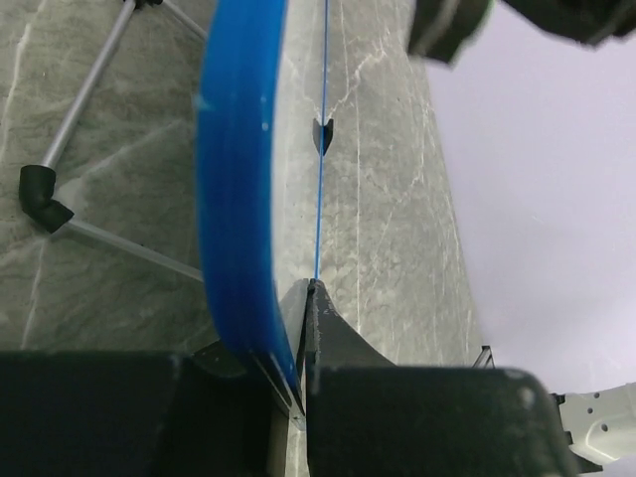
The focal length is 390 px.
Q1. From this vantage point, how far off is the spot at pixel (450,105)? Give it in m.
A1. Somewhere near 0.805 metres.

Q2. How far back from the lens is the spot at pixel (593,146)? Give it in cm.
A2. 67.3 centimetres from the camera.

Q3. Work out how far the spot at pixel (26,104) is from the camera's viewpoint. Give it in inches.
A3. Roughly 6.2 inches from the viewpoint.

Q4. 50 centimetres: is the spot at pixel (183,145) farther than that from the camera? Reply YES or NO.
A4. NO

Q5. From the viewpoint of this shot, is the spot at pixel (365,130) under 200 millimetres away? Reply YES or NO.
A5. NO

